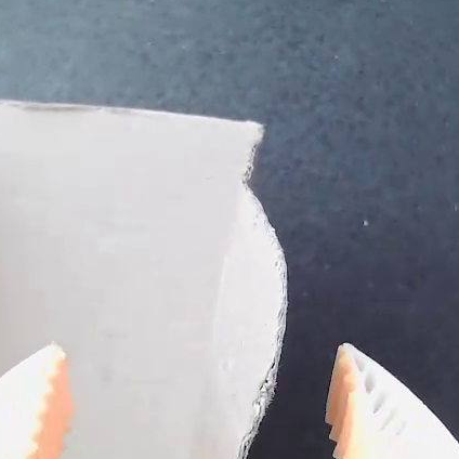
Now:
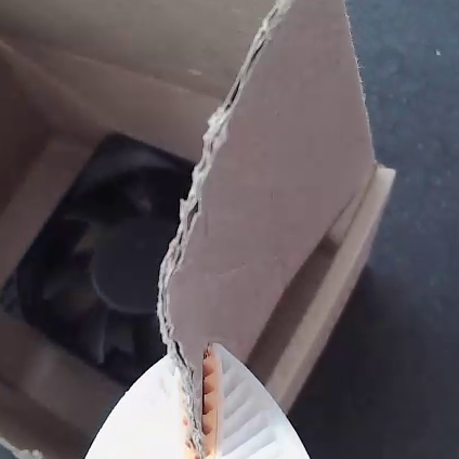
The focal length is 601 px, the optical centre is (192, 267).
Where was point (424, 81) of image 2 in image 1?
[345, 270]
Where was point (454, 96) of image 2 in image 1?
[378, 285]
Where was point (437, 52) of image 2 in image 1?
[365, 223]
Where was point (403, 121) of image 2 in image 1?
[316, 328]
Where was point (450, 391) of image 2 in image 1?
out of view
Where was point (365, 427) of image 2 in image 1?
out of view
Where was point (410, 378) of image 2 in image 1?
out of view
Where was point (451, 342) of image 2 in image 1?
out of view
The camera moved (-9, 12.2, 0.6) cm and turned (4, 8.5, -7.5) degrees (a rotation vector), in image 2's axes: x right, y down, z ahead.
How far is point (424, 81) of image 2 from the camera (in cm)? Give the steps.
Same point in image 1: (345, 270)
Lens distortion: too large to triangulate
Depth by eye ≈ 27.0 cm
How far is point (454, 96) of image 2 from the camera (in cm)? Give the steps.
Same point in image 1: (378, 285)
Lens distortion: too large to triangulate
Depth by eye ≈ 26.4 cm
